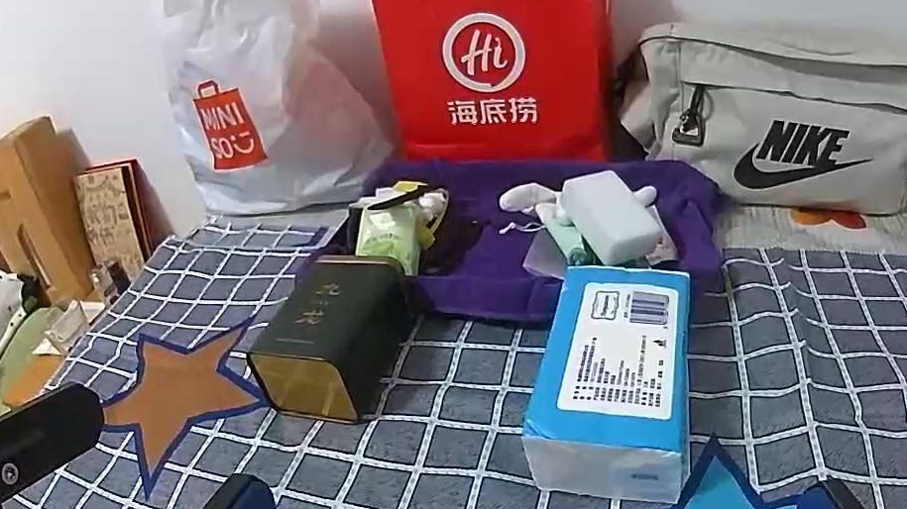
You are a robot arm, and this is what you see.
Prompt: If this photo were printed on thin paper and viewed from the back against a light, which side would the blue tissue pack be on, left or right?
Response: left

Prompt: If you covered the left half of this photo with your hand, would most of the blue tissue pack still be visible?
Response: yes

